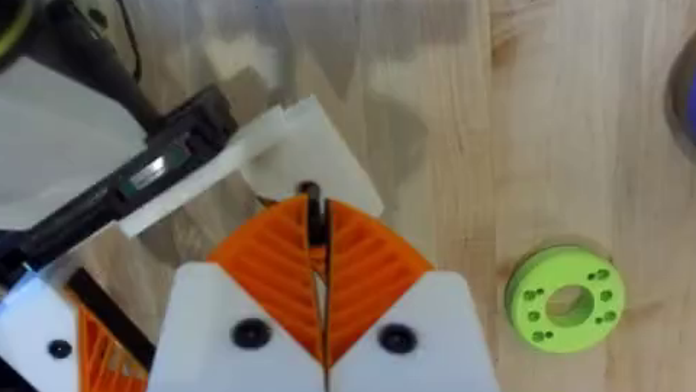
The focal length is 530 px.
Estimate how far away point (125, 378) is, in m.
0.26
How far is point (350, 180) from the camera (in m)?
0.21
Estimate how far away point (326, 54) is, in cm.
36.6
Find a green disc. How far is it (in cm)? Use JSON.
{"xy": [566, 330], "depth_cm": 41.6}
